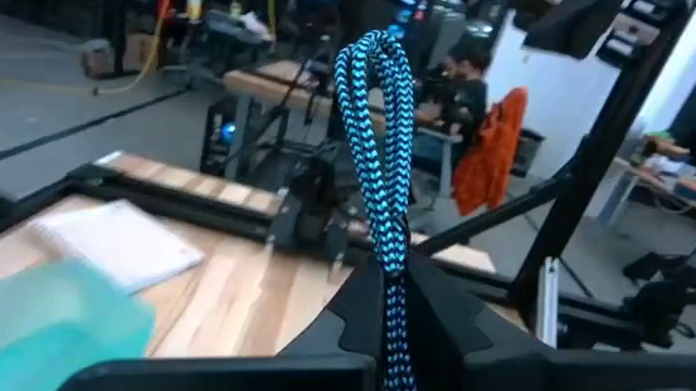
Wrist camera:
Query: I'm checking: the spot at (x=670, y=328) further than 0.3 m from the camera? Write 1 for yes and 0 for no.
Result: 1
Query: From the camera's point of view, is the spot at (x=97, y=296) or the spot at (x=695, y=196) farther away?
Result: the spot at (x=695, y=196)
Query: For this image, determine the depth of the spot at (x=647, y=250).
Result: 3.56 m
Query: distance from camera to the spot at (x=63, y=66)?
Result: 3.93 m
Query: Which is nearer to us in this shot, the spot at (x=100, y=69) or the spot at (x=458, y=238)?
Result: the spot at (x=458, y=238)
